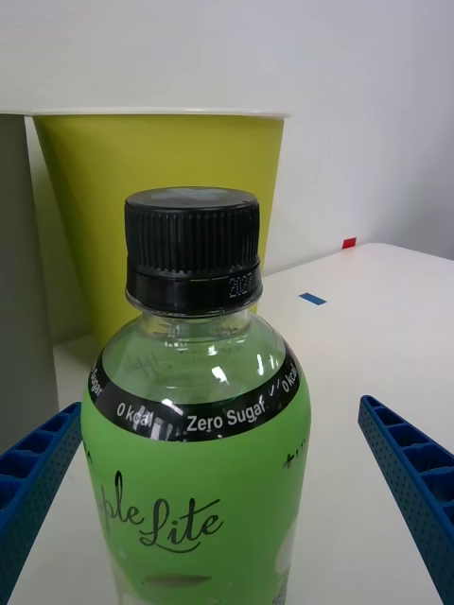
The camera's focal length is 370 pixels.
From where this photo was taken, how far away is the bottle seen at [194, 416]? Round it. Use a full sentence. From where the picture was taken, the bottle seen at [194, 416] is about 8 centimeters away.
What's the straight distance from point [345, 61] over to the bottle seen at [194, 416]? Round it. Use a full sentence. The 3D distance between point [345, 61] and the bottle seen at [194, 416] comes to 63 centimeters.
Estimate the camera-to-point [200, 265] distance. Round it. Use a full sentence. Looking through the camera, point [200, 265] is about 8 centimeters away.
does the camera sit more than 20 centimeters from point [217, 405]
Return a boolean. false
